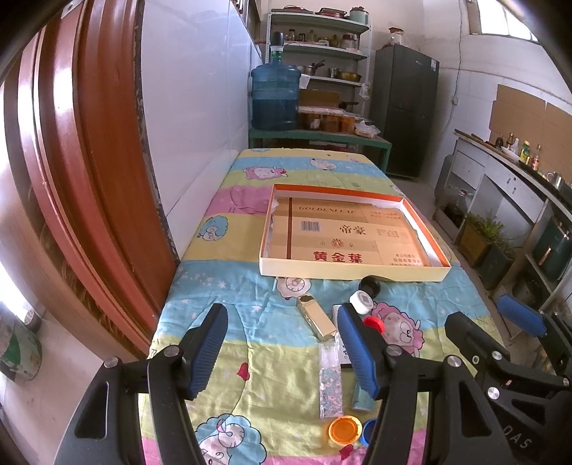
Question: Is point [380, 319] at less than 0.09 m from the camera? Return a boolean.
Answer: false

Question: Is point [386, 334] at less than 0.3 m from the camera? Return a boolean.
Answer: true

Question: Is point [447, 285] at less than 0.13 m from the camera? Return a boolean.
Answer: false

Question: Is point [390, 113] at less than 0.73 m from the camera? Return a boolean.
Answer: false

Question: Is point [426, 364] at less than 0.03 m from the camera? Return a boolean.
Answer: false

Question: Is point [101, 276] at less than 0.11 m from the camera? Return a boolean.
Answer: false

